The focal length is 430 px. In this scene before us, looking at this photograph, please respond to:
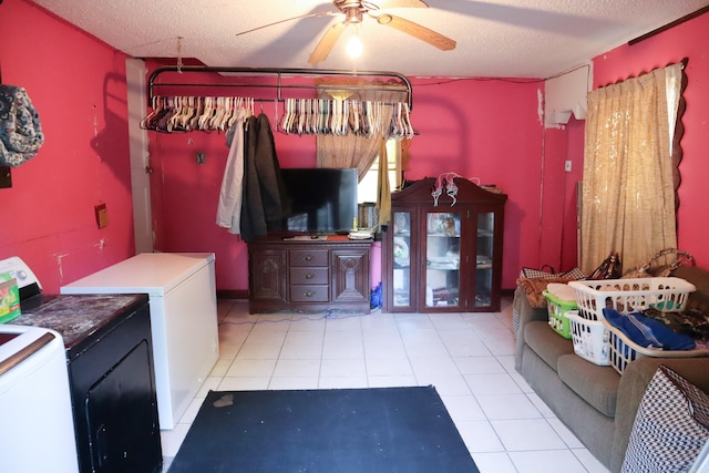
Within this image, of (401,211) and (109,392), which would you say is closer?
(109,392)

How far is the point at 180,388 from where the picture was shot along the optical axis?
7.64ft

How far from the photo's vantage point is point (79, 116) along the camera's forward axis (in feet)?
8.63

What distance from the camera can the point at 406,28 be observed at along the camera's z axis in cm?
204

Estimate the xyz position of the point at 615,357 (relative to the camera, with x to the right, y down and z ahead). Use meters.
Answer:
(1.22, 0.57, 2.01)

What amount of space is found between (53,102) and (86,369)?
5.85ft

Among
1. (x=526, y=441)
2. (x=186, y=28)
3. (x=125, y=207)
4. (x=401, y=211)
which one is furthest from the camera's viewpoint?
(x=401, y=211)

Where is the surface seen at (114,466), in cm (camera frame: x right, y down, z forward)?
(-84, 81, 150)

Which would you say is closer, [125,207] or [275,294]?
[125,207]

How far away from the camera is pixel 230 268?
14.4ft

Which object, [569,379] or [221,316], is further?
[221,316]

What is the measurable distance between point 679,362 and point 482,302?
240 cm

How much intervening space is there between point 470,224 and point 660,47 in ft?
6.05

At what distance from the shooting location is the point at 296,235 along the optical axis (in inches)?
164

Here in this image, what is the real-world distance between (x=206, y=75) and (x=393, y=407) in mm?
3369

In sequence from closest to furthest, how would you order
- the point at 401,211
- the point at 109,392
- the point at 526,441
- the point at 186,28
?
the point at 109,392 < the point at 526,441 < the point at 186,28 < the point at 401,211

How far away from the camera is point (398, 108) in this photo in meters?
2.93

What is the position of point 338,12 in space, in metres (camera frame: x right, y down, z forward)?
(-0.08, -1.05, 2.01)

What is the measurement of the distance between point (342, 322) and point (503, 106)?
2.65 meters

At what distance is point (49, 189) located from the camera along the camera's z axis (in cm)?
235

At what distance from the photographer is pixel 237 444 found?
6.98 feet

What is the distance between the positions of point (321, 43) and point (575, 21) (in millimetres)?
1608

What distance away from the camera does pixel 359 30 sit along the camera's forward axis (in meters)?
2.76
